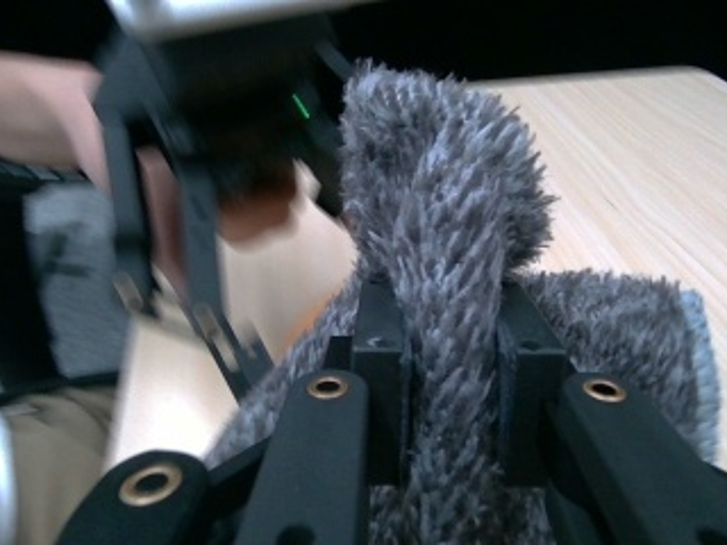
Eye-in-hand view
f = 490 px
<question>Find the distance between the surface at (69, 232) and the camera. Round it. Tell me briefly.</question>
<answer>I'd say 144 cm.</answer>
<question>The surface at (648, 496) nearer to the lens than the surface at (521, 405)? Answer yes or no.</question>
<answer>Yes</answer>
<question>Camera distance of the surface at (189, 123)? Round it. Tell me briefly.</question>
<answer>15 cm, roughly.</answer>
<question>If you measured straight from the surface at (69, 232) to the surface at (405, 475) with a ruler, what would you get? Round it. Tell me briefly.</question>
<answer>Best guess: 160 cm.</answer>
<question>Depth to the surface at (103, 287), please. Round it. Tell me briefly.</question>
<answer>The surface at (103, 287) sits about 128 cm away.</answer>
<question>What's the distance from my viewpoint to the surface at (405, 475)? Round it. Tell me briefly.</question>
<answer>About 8 cm.</answer>
